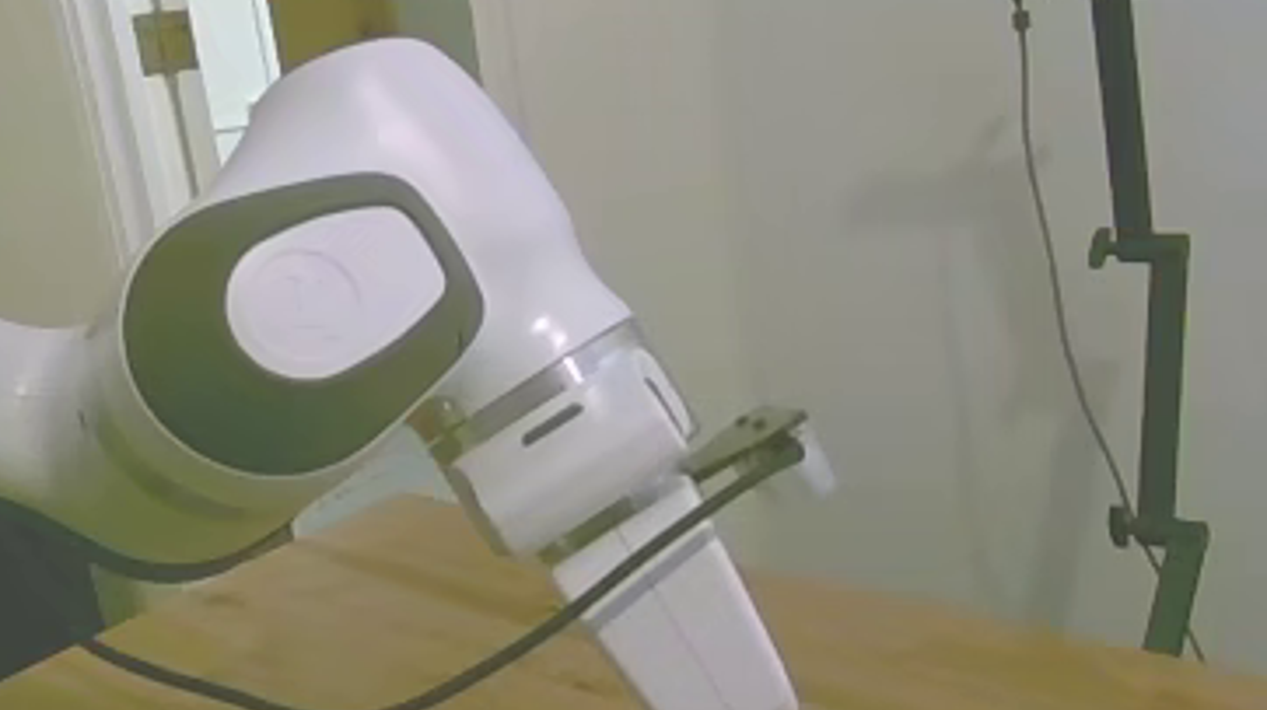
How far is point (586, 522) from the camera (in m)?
0.406
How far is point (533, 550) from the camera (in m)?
0.407
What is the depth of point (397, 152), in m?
0.447
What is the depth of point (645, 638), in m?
0.392
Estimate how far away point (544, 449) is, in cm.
42.4
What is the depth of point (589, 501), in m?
0.404
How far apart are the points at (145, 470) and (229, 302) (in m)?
0.067
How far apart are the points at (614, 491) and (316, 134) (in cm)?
15.1
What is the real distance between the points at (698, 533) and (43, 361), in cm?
24.2
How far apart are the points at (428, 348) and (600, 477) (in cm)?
6.5
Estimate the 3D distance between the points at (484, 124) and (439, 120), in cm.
1.8
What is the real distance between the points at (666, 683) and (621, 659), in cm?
1.5
